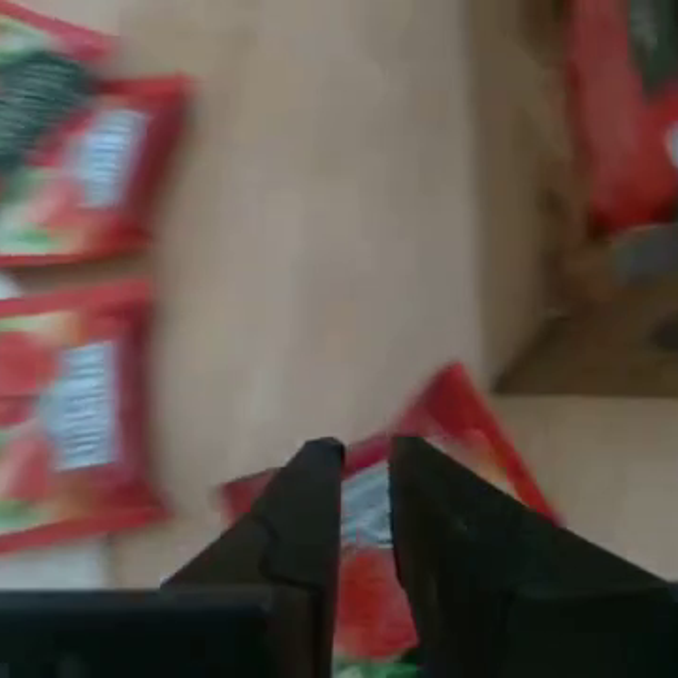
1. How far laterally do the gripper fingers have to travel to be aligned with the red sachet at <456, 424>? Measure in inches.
right by 0.9 in
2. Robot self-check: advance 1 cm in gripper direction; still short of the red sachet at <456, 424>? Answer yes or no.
yes
